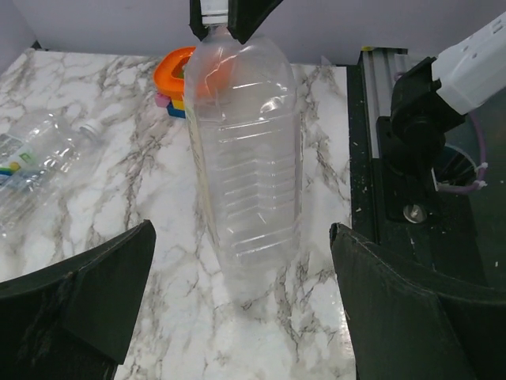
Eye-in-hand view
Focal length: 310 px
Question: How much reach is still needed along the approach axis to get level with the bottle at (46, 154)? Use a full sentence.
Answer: Moving straight along its axis, the tool tip reaches the level of the bottle at (46, 154) after 26.1cm.

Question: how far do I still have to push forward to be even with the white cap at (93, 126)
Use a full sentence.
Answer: Depth-wise, along the approach, the white cap at (93, 126) lies in front of the fingers by 30.7cm.

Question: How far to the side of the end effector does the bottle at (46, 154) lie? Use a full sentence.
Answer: The lateral offset of the bottle at (46, 154) from the gripper fingertips is 30.9cm left.

